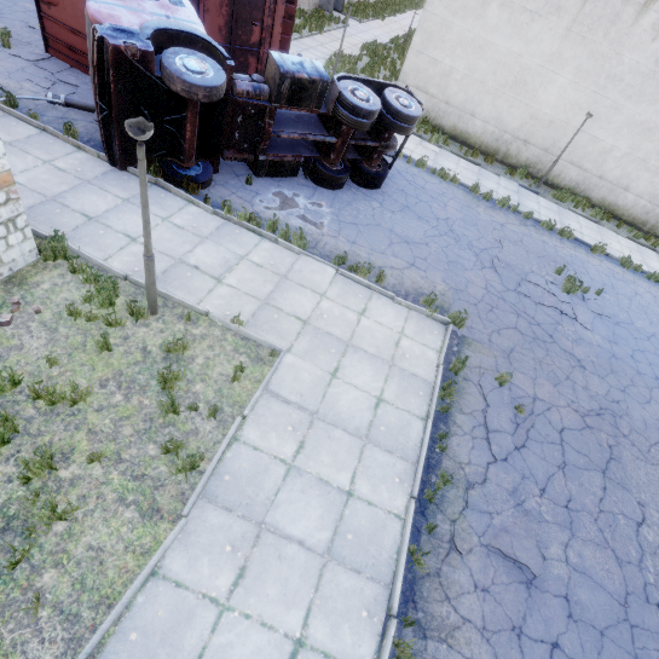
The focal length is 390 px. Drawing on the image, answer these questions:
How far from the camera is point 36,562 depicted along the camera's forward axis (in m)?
4.44

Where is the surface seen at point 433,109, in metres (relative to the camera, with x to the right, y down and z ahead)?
(5.01, -10.46, 18.88)

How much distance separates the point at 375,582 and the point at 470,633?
1493mm

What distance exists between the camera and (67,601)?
4284 mm

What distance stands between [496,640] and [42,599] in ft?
18.8

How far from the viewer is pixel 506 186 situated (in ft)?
56.8

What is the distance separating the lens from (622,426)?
8862 millimetres

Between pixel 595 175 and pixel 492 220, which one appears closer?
pixel 492 220

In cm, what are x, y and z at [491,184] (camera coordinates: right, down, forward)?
(711, -629, 1698)

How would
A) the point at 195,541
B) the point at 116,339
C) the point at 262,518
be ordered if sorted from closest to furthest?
the point at 195,541 → the point at 262,518 → the point at 116,339

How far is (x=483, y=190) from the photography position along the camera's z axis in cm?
1621

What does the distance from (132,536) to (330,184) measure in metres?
10.5

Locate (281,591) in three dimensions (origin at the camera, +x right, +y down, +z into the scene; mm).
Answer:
(-618, 3400, 4860)

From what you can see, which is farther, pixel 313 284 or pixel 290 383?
pixel 313 284

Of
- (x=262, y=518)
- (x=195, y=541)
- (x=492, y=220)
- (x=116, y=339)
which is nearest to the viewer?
(x=195, y=541)

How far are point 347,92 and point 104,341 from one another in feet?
28.2

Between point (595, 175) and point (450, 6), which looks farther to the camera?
point (595, 175)

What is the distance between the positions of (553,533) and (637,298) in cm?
1138

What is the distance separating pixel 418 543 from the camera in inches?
226

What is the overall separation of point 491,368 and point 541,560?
4138 mm

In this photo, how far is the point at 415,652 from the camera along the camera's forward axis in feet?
15.7

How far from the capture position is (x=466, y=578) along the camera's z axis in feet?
18.3

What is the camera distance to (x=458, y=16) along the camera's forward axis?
16.6 m
